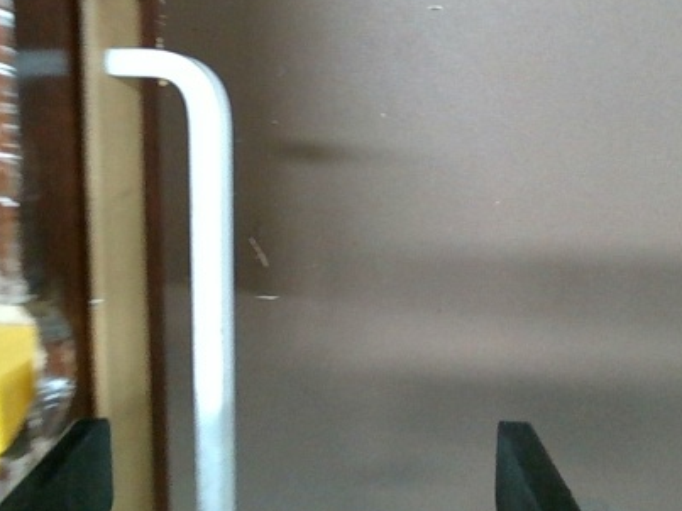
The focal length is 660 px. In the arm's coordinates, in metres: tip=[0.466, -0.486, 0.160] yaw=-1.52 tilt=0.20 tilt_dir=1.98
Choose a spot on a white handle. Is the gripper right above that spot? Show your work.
White handle: pixel (197, 83)
Spot straight below the gripper: (388, 260)
Offset right in the image ≈ -0.030 m
Offset up in the image ≈ 0.088 m
Image right, in the arm's axes = (cos(yaw), sin(yaw)) = (cos(-1.52), sin(-1.52)) = (0.051, -0.999)
Image up, in the arm's axes = (-sin(yaw), cos(yaw)) = (0.999, 0.051)
Move = offset right × image right + offset up × image up = -0.030 × (0.051, -0.999) + 0.088 × (0.999, 0.051) = (0.086, 0.034) m
Goal = tip + move = (0.466, -0.486) + (0.086, 0.034) = (0.552, -0.452) m
Distance to move = √(0.086² + 0.034²) = 0.092 m
Lined up (within 0.02 m)? 0.092 ≥ 0.02, so no
